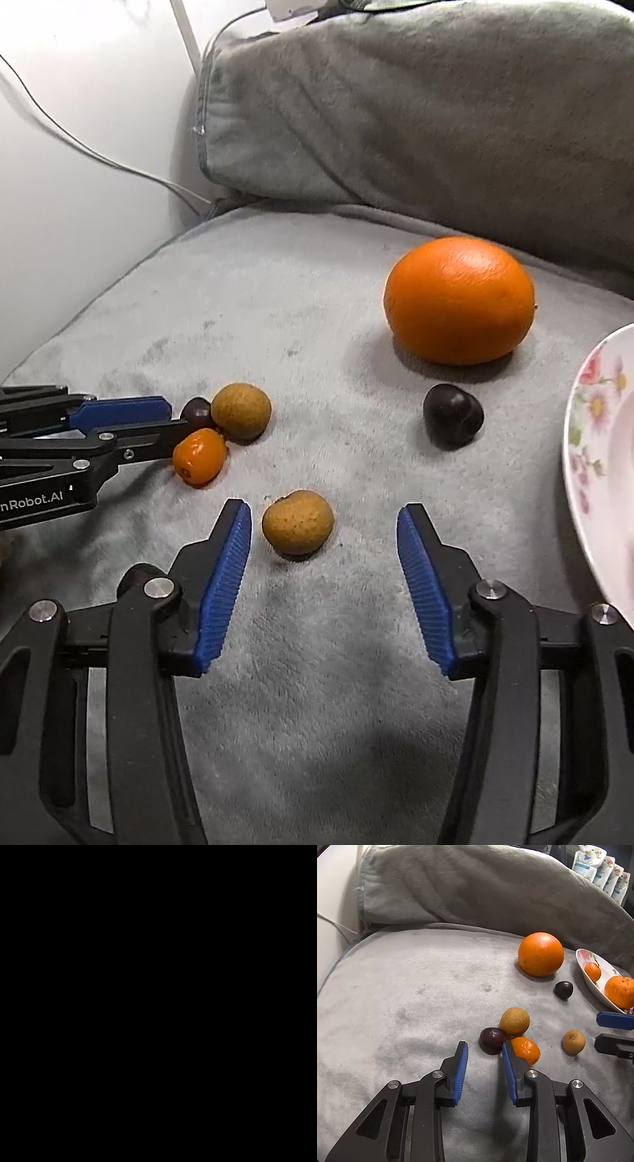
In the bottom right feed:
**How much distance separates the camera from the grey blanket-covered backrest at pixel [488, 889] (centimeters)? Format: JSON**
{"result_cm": 20.6}

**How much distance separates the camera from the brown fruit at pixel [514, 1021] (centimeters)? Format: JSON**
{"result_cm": 13.0}

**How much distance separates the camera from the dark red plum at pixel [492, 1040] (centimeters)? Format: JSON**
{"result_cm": 12.3}

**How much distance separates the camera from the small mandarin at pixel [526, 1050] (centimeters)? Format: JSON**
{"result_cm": 11.6}

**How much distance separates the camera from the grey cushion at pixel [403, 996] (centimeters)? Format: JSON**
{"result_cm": 14.7}

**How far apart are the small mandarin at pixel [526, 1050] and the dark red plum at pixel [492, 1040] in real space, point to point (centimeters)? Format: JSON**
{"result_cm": 3.0}

